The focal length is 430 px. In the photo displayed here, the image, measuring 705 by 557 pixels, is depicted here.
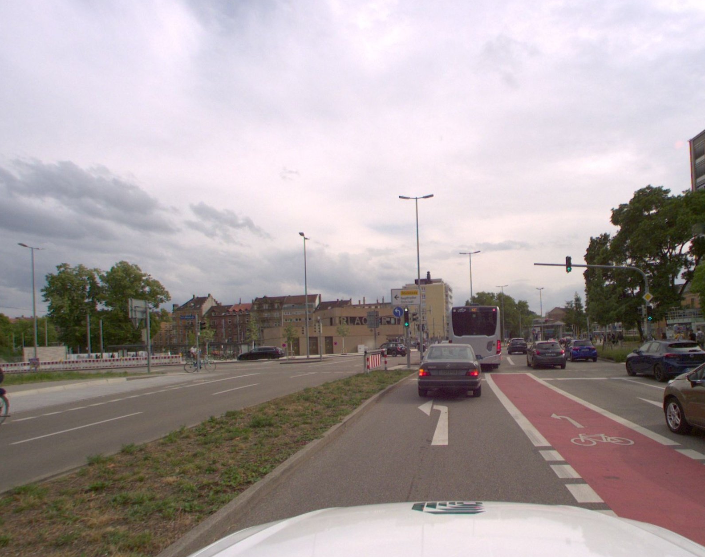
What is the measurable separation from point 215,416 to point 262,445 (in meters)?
3.58

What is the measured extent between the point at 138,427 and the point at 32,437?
1.69 metres

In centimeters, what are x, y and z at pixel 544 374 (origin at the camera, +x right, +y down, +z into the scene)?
(850, 413, 1758)

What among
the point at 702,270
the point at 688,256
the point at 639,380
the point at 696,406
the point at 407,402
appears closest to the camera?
the point at 696,406

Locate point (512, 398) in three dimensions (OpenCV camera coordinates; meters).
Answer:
(4.03, 2.96, 10.10)

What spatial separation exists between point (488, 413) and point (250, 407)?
491 cm

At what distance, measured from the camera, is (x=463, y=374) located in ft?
32.9

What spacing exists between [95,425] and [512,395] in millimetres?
9367

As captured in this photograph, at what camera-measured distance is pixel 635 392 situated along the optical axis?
410 inches

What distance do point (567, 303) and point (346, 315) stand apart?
35.3 m

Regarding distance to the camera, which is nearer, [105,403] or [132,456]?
[132,456]

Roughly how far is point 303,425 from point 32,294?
171 ft

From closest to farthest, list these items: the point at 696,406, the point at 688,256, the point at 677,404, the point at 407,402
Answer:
the point at 696,406, the point at 677,404, the point at 407,402, the point at 688,256

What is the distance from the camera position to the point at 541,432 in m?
6.20

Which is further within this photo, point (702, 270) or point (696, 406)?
point (702, 270)

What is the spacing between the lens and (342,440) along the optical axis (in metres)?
6.61

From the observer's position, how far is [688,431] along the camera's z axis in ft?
17.5

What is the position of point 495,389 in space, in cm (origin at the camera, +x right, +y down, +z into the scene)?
(430, 328, 1218)

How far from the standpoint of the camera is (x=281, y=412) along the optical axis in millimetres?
8510

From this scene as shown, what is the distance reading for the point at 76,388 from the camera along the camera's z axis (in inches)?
768

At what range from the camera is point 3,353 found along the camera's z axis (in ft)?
36.8

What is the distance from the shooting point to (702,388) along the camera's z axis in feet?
16.5

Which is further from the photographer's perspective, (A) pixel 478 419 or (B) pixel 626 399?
(B) pixel 626 399
